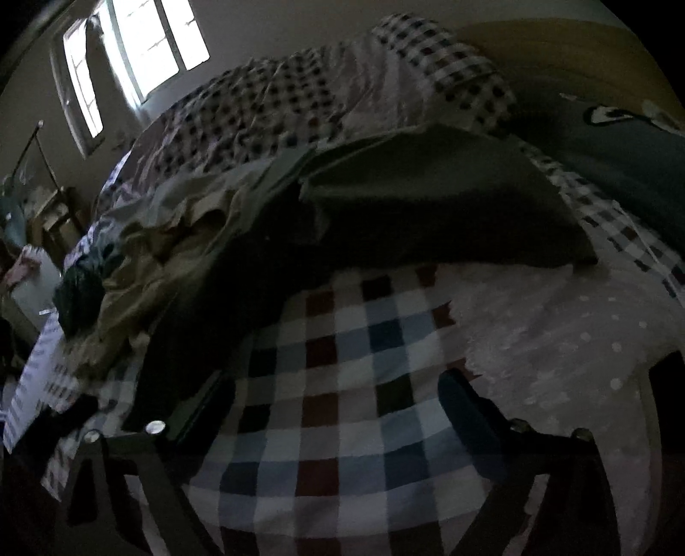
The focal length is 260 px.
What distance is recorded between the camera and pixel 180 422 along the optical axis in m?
0.070

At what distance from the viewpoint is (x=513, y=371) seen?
0.412 feet

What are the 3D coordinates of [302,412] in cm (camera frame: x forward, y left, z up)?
(16.1, 2.3, -7.6)

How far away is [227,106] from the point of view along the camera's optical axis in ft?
1.841

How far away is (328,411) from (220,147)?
2.134 ft

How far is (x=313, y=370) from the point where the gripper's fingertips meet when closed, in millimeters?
61

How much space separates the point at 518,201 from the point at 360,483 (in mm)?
236

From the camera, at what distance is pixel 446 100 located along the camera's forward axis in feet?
1.200

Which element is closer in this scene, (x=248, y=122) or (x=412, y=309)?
(x=412, y=309)

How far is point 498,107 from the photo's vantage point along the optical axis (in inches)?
13.64

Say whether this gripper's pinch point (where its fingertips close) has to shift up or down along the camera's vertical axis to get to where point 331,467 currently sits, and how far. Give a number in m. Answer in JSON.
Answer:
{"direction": "down", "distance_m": 0.059}

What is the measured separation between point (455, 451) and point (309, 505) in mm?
82

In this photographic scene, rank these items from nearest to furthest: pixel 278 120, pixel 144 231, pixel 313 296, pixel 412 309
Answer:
1. pixel 412 309
2. pixel 313 296
3. pixel 144 231
4. pixel 278 120

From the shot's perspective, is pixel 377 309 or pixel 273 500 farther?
pixel 377 309

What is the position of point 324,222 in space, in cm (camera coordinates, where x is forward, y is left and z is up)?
(21.4, 1.1, 6.2)

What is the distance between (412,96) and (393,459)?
22.75 inches

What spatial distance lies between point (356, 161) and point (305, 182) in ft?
0.172

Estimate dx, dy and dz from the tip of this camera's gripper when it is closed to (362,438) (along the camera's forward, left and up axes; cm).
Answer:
(0.7, -1.3, -4.5)

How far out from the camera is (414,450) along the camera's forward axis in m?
0.117

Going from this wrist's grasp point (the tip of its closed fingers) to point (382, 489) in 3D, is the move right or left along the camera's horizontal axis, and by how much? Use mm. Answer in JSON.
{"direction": "right", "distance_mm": 22}

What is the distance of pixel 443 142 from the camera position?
203 millimetres

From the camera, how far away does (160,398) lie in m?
0.147

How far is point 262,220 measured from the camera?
0.219 m

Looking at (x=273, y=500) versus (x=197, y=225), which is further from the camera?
(x=197, y=225)

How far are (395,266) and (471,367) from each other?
0.386 feet

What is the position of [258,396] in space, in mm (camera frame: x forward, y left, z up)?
(179, 59, -74)

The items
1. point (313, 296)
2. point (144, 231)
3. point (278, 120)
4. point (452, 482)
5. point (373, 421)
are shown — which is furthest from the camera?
point (278, 120)
